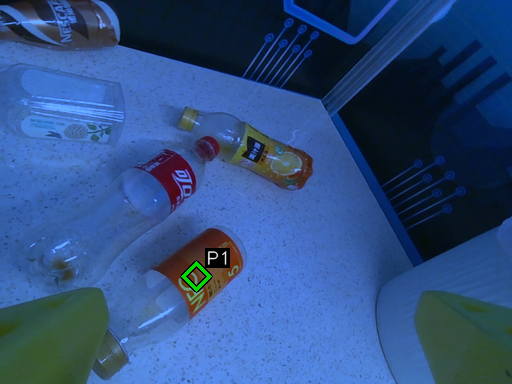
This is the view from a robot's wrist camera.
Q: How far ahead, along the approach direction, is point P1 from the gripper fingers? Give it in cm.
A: 14.0 centimeters
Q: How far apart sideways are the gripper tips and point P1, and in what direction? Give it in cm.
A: left 5.6 centimeters
